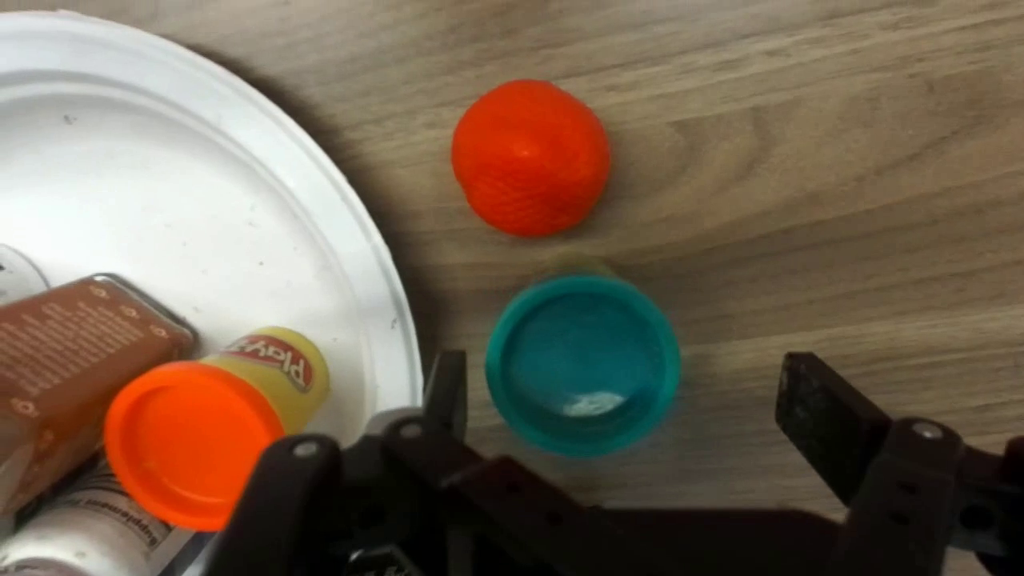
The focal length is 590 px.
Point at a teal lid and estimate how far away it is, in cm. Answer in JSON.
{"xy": [585, 365], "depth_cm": 16.1}
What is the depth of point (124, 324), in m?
0.193
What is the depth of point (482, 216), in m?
0.164
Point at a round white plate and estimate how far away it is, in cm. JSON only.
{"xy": [172, 189], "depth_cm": 20.0}
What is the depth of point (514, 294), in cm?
20.6
